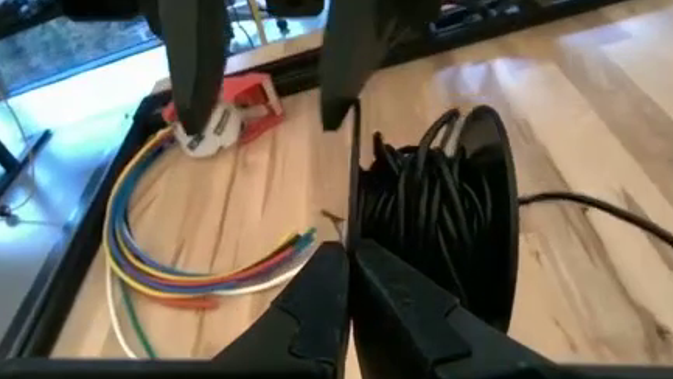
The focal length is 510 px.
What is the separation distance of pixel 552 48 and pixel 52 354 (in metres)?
0.565

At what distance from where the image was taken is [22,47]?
3.230 metres

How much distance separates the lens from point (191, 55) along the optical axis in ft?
0.394

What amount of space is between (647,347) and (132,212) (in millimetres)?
472

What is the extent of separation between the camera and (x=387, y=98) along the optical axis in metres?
0.564

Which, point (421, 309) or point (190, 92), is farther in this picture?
point (190, 92)

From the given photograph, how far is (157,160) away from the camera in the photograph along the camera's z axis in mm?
607

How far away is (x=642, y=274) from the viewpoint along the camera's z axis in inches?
12.80

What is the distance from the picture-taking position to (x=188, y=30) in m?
0.123

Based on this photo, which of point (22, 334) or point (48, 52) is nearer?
point (22, 334)

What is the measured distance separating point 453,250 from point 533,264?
25.3 cm

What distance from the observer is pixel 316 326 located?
0.067 metres

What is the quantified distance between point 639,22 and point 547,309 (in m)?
0.365

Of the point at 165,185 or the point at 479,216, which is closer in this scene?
the point at 479,216

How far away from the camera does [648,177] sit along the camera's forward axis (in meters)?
0.379

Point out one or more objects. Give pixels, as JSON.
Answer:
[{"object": "cords", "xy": [434, 215]}]

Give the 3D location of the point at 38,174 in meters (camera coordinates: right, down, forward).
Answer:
(-1.606, -0.079, 2.554)

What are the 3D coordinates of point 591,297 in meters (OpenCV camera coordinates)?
(0.155, 0.066, 0.323)
